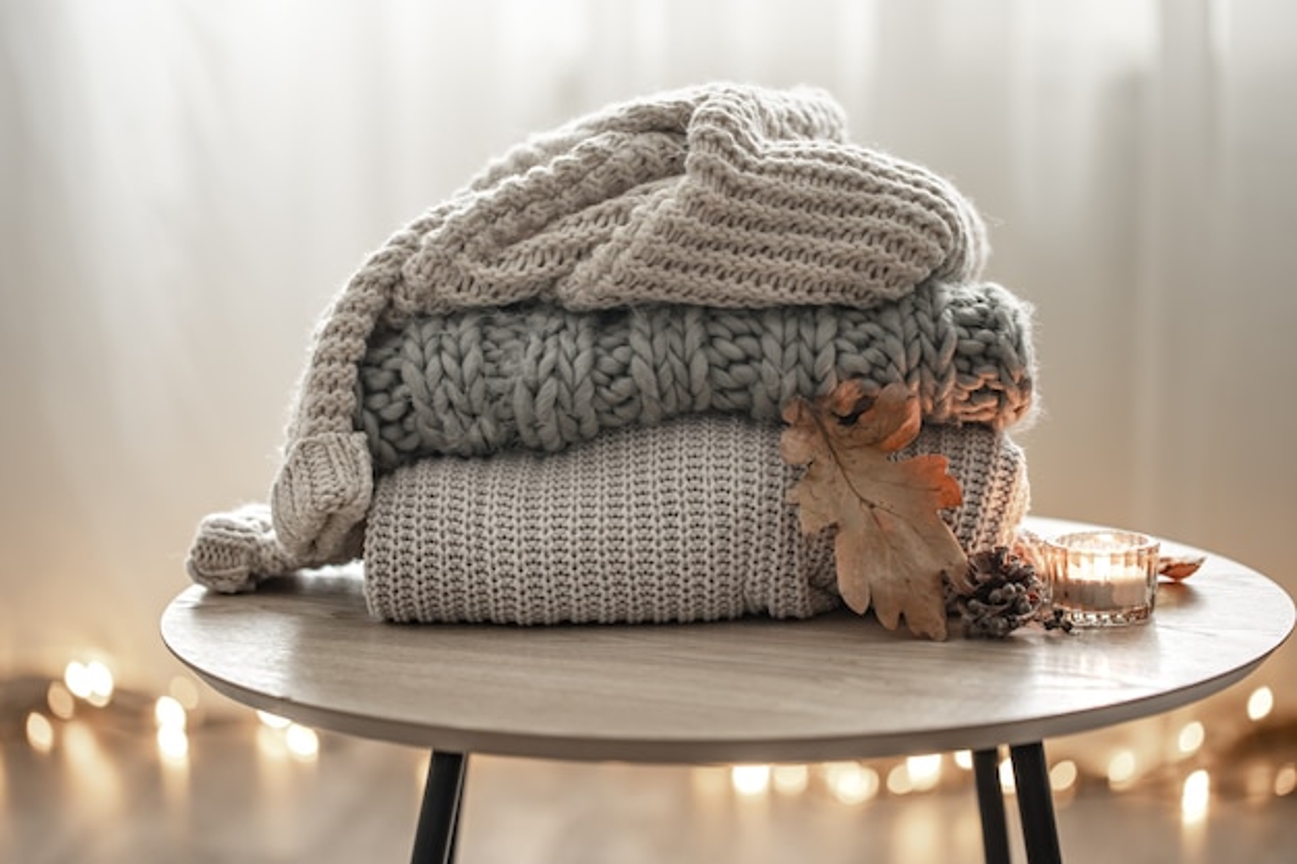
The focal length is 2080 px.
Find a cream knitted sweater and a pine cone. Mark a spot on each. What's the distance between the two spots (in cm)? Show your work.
Cream knitted sweater: at (593, 260), depth ≈ 116.3 cm
Pine cone: at (999, 595), depth ≈ 111.7 cm
Gap in the image plane ≈ 28.6 cm
Depth gap = 116.3 - 111.7 = 4.6 cm
Distance = sqrt(gap in the image plane^2 + depth gap^2) = sqrt(28.6^2 + 4.6^2) = 29.0 cm
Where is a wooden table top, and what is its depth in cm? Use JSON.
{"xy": [717, 678], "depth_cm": 105.4}
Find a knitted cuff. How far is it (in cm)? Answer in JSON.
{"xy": [237, 552], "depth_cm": 124.3}
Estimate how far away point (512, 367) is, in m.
1.172
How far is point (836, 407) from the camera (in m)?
1.154
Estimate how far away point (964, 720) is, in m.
0.983
